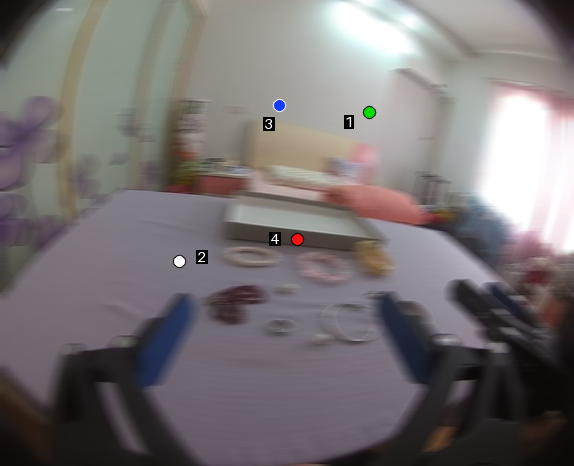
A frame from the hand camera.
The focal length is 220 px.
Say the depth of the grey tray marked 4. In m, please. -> about 0.41 meters
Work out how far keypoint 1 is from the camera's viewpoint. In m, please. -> about 2.26 meters
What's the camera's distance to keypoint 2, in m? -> about 0.30 meters
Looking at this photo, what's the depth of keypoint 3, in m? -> about 2.08 meters
